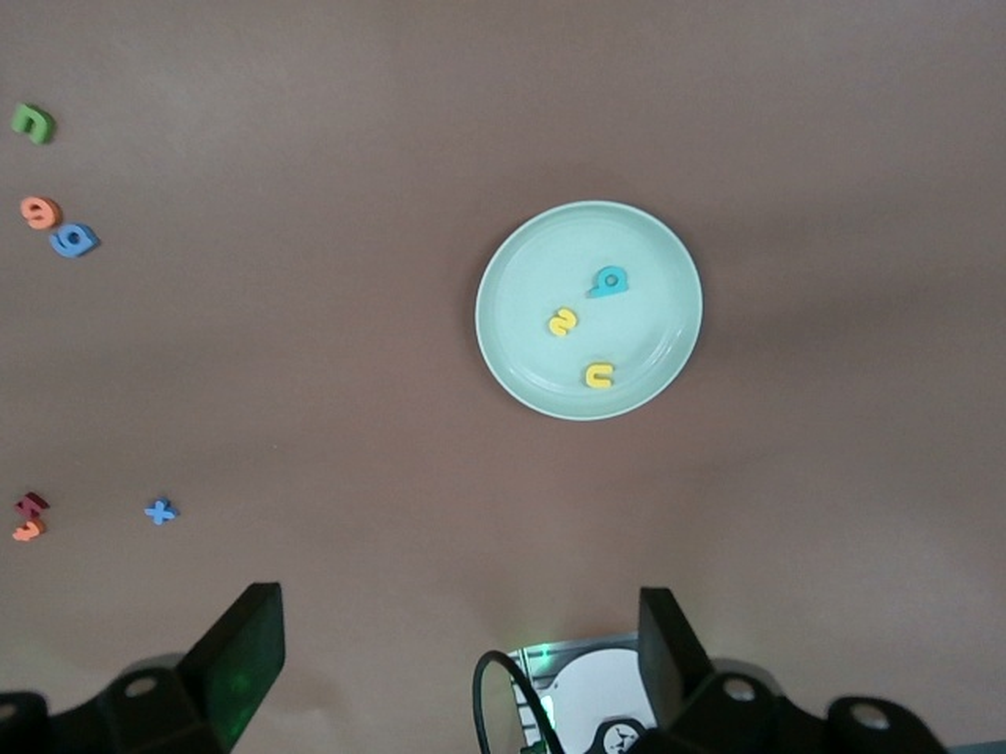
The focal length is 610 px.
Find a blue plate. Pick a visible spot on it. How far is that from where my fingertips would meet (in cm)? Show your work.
Where the fingertips would meet: at (466, 600), depth ≈ 16.4 cm
Blue plate: at (588, 307), depth ≈ 55.0 cm
Ahead = object depth - fingertip depth = 55.0 - 16.4 = 38.6 cm
Right of the fingertips ≈ 8.5 cm
Down from the fingertips ≈ -12.5 cm
Straight-line distance = sqrt(ahead^2 + right^2 + down^2) = sqrt(38.6^2 + 8.5^2 + (-12.5)^2) = 41.5 cm
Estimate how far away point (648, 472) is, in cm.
61.9
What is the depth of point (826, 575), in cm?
67.0
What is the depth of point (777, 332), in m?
0.563
